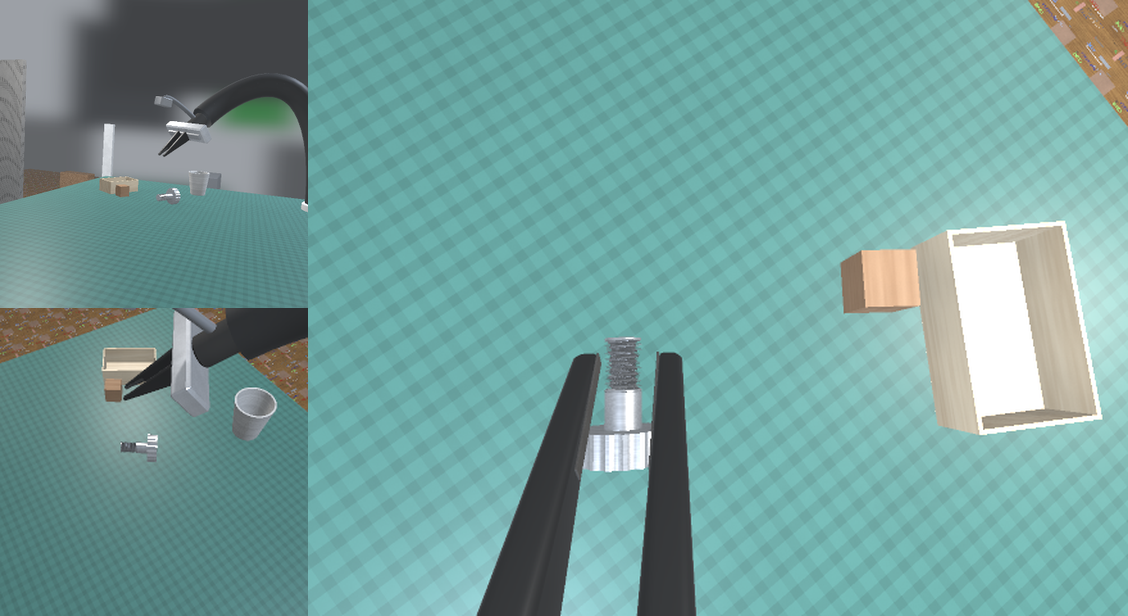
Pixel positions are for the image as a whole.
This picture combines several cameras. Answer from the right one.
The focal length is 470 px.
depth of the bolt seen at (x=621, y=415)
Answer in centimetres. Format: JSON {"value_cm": 23.9}
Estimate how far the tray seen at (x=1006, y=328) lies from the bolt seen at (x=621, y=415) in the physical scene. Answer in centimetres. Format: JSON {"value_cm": 24.1}
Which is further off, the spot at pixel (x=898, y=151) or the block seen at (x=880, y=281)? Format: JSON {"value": "spot at pixel (x=898, y=151)"}
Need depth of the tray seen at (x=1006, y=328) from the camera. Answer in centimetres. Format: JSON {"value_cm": 29.8}
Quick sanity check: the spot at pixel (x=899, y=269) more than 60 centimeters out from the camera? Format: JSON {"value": false}
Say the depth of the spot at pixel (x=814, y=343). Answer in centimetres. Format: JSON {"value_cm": 28.8}
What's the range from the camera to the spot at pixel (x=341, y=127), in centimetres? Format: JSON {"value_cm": 27.5}
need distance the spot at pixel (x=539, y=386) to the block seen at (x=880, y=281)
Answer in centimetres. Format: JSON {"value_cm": 20.0}
